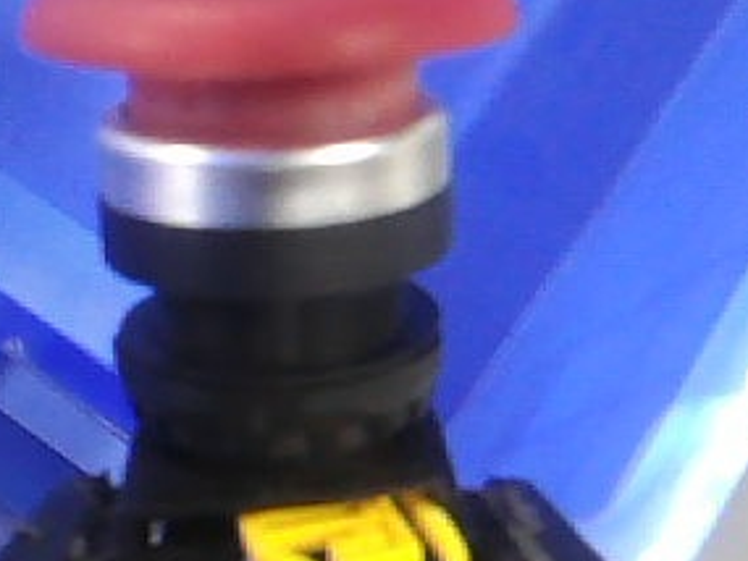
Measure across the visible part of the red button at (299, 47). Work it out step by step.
Actual size: about 3.7 cm
Endpoints: (30, 47), (476, 47)
Size in pixels = 476 - 30 = 446 px
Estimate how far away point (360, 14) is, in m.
0.098
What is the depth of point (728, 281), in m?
0.226
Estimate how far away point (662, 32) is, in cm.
42.8
